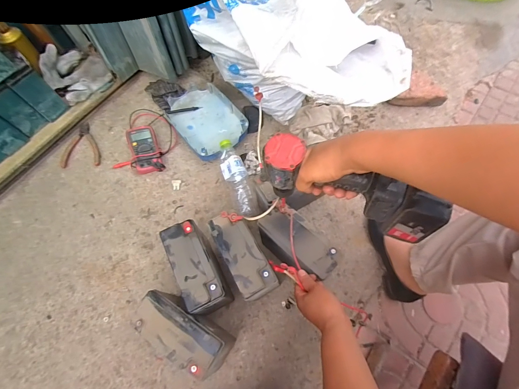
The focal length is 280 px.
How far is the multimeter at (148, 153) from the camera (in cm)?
80.8
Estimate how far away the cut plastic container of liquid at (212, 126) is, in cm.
85.0
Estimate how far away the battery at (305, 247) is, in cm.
63.6
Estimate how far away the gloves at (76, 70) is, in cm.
90.4
